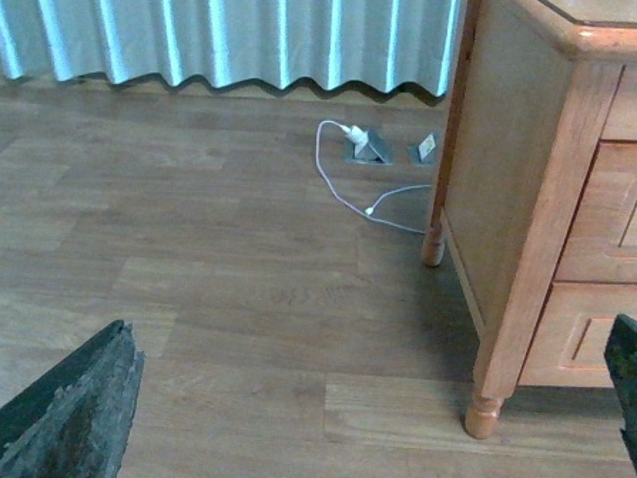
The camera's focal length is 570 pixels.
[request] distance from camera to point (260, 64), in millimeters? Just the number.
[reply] 1679
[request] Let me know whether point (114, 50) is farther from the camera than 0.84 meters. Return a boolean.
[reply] True
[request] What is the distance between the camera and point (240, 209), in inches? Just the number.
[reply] 45.9
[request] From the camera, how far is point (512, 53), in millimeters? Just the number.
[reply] 567
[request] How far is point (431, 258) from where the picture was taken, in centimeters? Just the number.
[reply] 101.7
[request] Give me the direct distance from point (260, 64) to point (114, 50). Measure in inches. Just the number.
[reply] 16.5
